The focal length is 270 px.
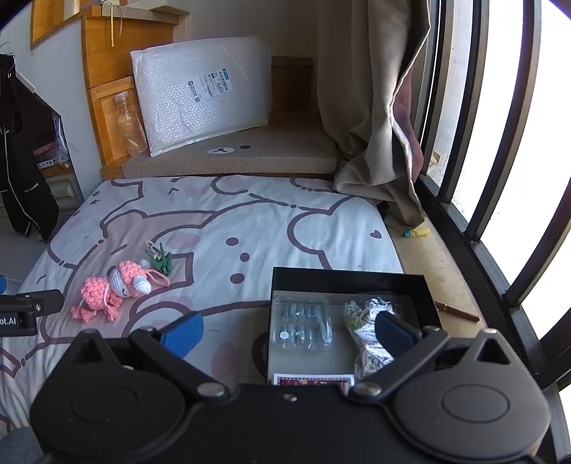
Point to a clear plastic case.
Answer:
(301, 323)

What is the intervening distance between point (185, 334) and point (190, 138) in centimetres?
68.1

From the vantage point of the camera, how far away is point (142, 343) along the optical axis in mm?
70

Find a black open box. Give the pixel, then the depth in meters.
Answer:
(346, 281), 0.323 meters

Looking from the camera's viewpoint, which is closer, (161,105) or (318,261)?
(318,261)

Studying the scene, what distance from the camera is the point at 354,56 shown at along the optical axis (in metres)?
0.479

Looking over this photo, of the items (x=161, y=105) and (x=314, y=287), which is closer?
(x=314, y=287)

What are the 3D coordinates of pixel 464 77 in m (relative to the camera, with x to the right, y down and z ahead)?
(0.357, -0.348, 0.374)

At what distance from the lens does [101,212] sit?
0.489 metres

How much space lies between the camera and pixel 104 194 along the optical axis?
0.549 meters

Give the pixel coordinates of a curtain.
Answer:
(370, 107)

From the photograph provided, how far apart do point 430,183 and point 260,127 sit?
1.730ft

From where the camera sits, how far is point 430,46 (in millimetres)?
413

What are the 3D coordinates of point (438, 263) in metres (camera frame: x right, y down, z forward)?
(0.315, 0.036, 0.505)

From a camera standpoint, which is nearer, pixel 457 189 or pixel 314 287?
pixel 314 287

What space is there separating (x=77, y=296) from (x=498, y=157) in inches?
27.53

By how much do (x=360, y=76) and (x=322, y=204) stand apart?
0.312 meters

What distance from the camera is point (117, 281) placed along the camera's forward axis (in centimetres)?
30.5

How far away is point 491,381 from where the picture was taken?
0.046m

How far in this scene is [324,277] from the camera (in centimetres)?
31.9
